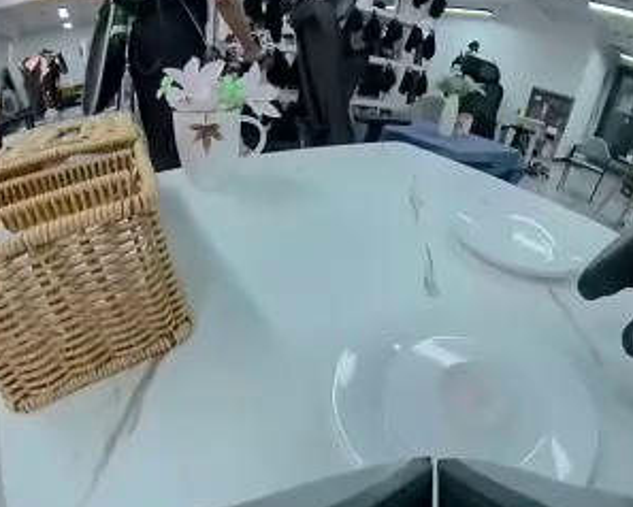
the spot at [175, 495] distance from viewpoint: 123 mm
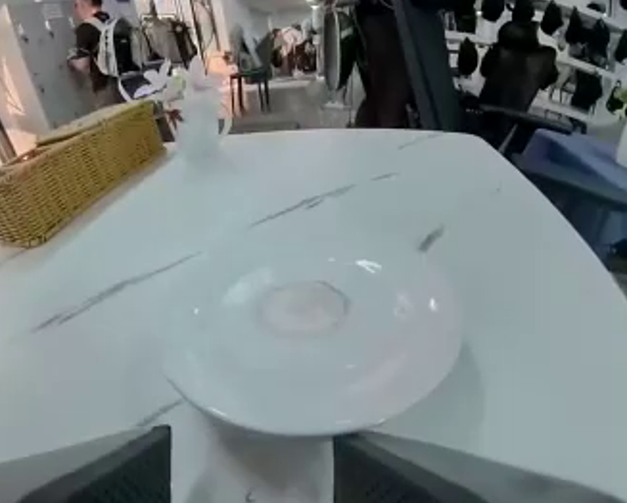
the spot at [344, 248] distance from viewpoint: 233 mm
